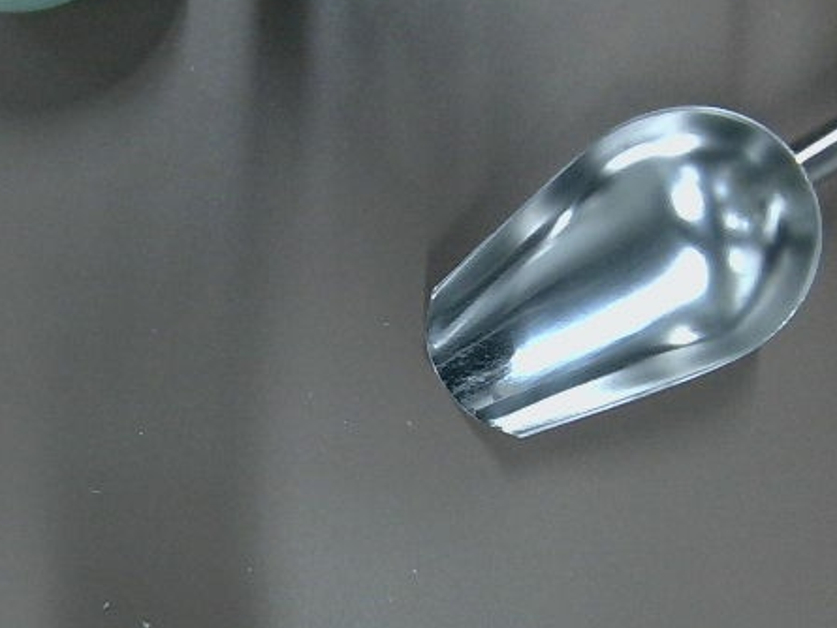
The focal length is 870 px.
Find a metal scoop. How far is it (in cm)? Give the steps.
Position in the image: (657, 264)
Opposite edges: (625, 124), (725, 364)
Apparent size = sqrt((725 - 625)^2 + (364 - 124)^2) = 260 px
True size: about 10.0 cm
Depth = focal length * true size / apparent size = 870 * 10.0 / 260 = 33.5 cm
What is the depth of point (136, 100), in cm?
37.3
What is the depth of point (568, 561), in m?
0.371
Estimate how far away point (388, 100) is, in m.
0.368
